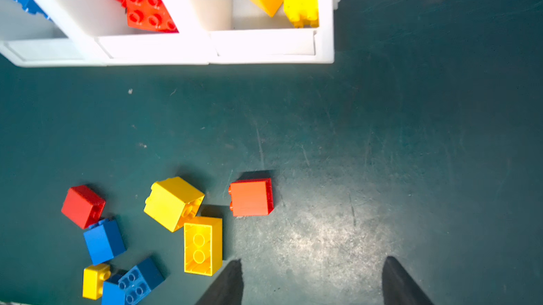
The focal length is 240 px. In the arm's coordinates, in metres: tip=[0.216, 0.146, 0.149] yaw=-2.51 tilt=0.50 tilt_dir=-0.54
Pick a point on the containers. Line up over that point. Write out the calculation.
Containers: pixel (260, 42)
Going straight down, the gripper lands at: (333, 193)
Offset right in the image ≈ -0.058 m
Offset up in the image ≈ 0.126 m
Image right, in the arm's axes = (cos(yaw), sin(yaw)) = (cos(-2.51), sin(-2.51)) = (-0.807, -0.590)
Image up, in the arm's axes = (-sin(yaw), cos(yaw)) = (0.590, -0.807)
Move = offset right × image right + offset up × image up = -0.058 × (-0.807, -0.590) + 0.126 × (0.590, -0.807) = (0.121, -0.067) m
Goal = tip + move = (0.216, 0.146) + (0.121, -0.067) = (0.337, 0.079) m
Length of the move = √(0.121² + (-0.067)²) = 0.138 m
Lined up to begin with (within 0.02 m)? 0.138 ≥ 0.02, so no
